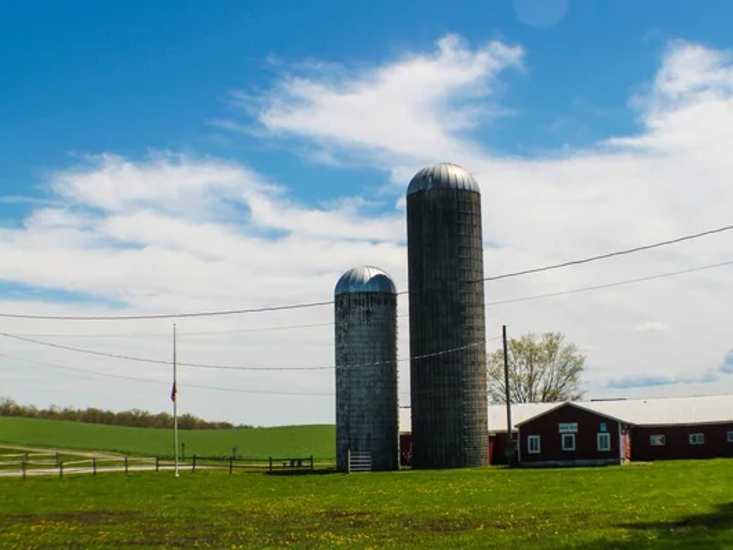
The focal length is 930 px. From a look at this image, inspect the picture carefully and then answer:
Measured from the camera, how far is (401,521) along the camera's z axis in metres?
27.0

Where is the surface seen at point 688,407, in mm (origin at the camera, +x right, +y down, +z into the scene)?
(25538, 10500, 74062)

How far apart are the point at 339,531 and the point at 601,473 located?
26936 millimetres

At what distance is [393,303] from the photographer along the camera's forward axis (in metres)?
64.9

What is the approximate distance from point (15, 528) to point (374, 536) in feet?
37.7

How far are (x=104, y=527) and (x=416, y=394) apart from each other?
3730 centimetres

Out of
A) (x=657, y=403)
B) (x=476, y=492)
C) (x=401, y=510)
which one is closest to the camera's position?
(x=401, y=510)

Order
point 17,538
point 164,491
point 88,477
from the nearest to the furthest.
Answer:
point 17,538 < point 164,491 < point 88,477

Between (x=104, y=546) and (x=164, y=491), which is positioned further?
(x=164, y=491)

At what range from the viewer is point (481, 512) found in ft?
95.3

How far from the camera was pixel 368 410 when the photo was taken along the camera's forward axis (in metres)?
63.2

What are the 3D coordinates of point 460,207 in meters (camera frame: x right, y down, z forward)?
(6.38, -4.56, 63.06)

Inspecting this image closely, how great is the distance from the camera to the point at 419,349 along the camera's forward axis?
207ft

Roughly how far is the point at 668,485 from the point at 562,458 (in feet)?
92.6

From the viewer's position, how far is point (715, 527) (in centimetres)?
2266

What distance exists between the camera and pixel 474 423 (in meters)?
62.1

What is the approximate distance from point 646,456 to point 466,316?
66.9 feet

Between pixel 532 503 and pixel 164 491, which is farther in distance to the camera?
pixel 164 491

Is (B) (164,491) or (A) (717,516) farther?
(B) (164,491)

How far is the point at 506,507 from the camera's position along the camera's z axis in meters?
30.1

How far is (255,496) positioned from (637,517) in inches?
748

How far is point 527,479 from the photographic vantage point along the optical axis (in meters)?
45.2

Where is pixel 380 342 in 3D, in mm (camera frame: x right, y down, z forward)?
(990, 4614, 63750)
